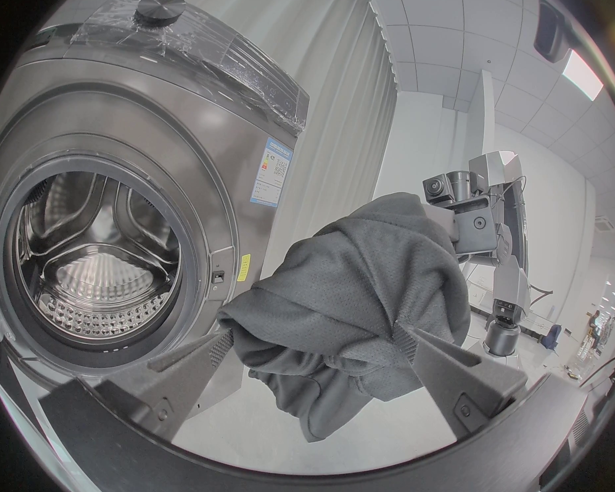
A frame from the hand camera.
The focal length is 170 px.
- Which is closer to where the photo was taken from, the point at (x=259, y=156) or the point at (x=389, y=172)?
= point at (x=259, y=156)
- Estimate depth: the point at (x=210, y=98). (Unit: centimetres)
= 14.8
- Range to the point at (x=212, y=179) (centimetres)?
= 20.4
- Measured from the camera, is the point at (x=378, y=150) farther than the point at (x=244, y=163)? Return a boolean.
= true
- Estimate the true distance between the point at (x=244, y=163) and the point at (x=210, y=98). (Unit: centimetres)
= 10.0
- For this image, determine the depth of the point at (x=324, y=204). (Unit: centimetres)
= 130.0
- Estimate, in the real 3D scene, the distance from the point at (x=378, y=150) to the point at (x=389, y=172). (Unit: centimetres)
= 40.9
